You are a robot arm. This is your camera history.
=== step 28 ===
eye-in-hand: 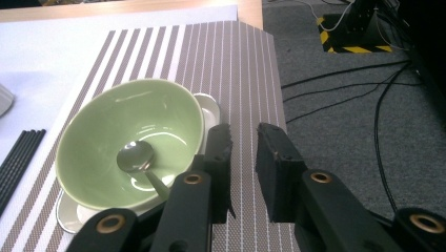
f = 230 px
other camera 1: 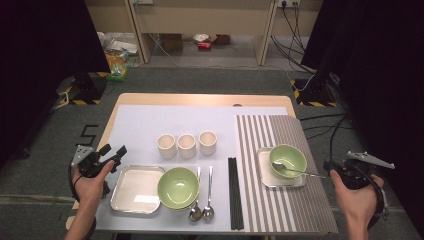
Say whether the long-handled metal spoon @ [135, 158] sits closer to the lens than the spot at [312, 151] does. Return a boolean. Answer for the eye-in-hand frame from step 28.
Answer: True
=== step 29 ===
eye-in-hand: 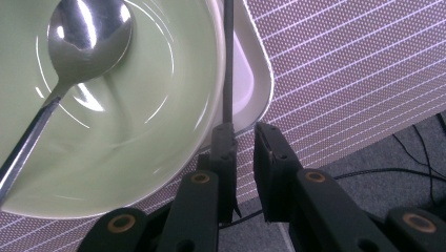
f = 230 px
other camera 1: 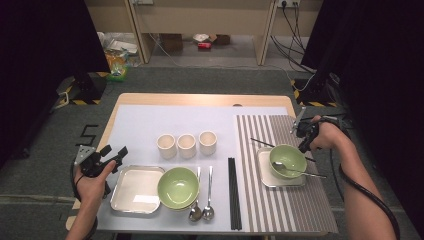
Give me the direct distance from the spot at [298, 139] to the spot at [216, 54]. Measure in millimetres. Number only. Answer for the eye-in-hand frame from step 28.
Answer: 750
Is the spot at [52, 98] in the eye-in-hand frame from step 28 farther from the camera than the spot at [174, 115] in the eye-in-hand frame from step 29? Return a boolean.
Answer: True
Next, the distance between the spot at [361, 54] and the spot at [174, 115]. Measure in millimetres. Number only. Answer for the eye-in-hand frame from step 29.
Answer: 126
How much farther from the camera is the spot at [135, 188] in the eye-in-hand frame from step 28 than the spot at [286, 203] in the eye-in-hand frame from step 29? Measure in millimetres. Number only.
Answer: 144
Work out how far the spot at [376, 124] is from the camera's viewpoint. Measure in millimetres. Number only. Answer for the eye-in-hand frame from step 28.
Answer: 980
